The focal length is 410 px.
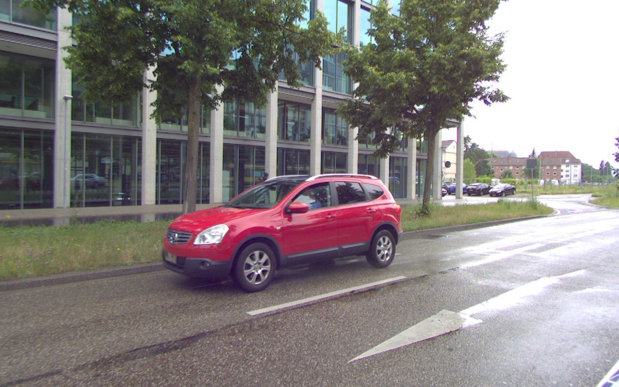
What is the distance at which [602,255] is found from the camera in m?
8.79

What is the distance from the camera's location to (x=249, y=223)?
557 centimetres

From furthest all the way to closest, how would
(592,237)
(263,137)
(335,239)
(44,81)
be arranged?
(263,137), (44,81), (592,237), (335,239)

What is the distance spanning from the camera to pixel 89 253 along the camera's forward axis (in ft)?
24.5

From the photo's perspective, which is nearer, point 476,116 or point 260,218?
point 260,218

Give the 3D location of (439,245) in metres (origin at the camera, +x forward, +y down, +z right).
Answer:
(10.06, 1.20, 3.15)

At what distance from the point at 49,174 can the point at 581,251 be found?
2151 cm

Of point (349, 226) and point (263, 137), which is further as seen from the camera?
point (263, 137)

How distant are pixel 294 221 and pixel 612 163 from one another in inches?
1639

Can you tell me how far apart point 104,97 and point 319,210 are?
7.10 m

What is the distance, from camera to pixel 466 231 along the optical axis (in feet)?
43.0

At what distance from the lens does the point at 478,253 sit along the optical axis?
8.80 meters

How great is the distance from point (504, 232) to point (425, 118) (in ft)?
19.6

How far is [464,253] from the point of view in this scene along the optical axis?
901 centimetres

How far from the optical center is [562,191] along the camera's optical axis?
2103 inches

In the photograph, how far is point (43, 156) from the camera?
63.5ft

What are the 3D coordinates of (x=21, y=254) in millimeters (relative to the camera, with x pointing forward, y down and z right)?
(6662, 979, -4818)

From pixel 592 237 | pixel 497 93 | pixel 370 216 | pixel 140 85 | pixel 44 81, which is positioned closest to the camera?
pixel 370 216

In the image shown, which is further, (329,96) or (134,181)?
(329,96)

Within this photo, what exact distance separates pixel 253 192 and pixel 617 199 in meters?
36.4

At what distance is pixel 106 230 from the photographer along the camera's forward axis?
10.9 m

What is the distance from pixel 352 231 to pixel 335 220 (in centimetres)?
43

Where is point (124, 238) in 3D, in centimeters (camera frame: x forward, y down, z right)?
(889, 96, -409)
